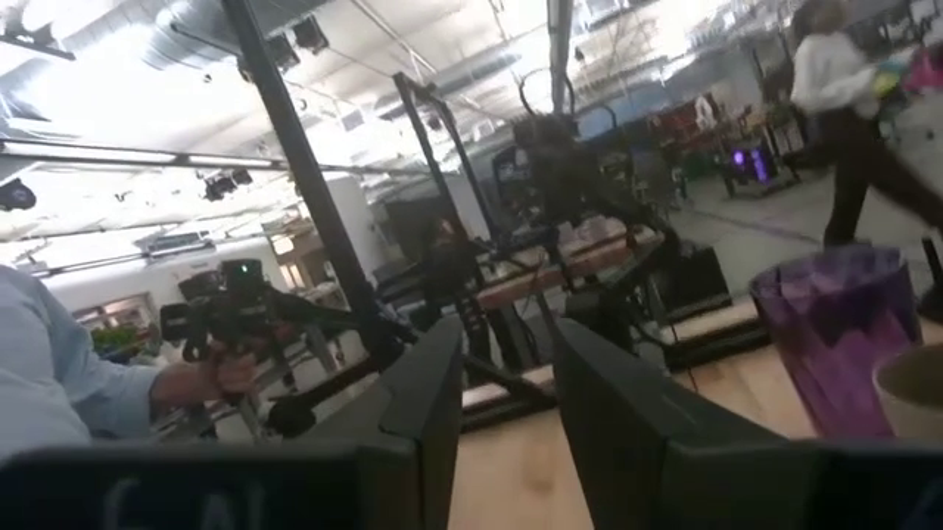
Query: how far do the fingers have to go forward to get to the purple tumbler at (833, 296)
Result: Still 16.8 cm.
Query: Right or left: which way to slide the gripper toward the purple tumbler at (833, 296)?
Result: Looks like right.
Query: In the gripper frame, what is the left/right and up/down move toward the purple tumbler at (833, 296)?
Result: Move the gripper 21.0 cm to the right and 6.5 cm down.
